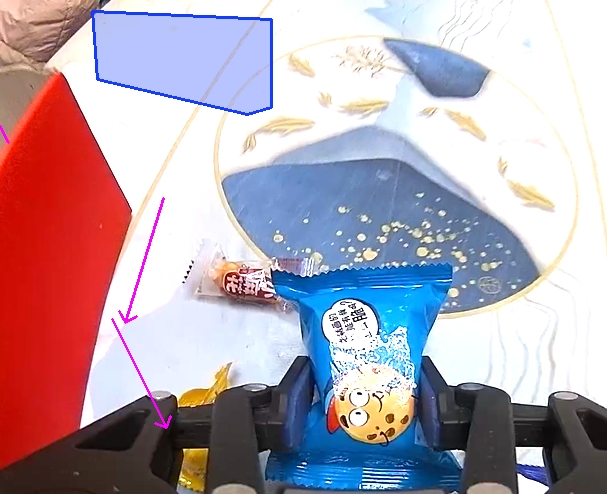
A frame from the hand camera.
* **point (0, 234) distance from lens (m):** 0.131
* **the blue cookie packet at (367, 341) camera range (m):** 0.136
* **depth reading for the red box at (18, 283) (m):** 0.143
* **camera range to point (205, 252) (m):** 0.232
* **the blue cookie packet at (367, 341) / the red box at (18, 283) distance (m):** 0.134
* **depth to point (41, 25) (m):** 0.642
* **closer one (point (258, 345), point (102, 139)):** point (258, 345)
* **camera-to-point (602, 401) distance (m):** 0.182
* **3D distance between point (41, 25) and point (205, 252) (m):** 0.748
